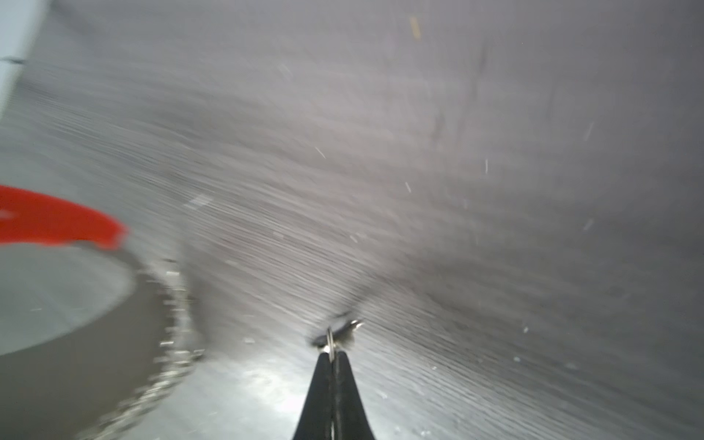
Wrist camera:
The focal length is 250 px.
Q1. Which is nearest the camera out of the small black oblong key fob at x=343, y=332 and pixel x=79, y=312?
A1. small black oblong key fob at x=343, y=332

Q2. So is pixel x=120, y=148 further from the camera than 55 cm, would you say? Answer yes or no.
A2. No.

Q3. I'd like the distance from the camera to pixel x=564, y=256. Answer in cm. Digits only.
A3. 12.5

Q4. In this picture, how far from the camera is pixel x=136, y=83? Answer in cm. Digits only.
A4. 26.4

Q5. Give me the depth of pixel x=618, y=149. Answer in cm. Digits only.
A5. 12.6

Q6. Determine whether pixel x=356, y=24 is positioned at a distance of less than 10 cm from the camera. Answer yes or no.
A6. No.

